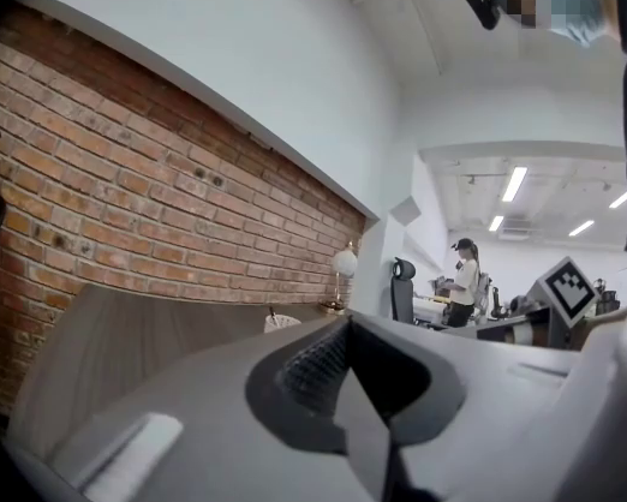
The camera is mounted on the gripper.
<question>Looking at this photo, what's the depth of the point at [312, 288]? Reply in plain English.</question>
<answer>That's 105 centimetres.</answer>
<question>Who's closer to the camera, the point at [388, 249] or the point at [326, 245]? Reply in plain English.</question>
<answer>The point at [326, 245] is nearer.</answer>
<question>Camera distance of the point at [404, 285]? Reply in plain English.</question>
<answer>Approximately 128 centimetres.</answer>
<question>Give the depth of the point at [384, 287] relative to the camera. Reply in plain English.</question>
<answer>Close to 131 centimetres.</answer>
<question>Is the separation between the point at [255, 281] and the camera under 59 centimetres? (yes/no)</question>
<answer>No</answer>
